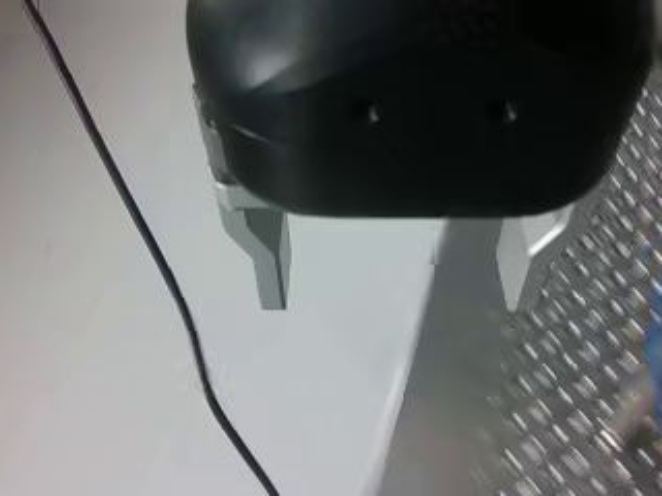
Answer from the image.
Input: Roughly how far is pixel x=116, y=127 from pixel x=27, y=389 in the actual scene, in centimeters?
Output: 21.1cm.
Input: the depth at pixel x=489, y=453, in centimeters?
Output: 31.1cm.
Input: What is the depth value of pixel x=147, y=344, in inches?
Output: 14.7in.
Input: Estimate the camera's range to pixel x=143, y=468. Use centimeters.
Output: 33.2cm.
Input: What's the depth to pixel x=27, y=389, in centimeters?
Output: 36.9cm.
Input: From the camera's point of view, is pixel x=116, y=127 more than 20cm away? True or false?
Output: True.
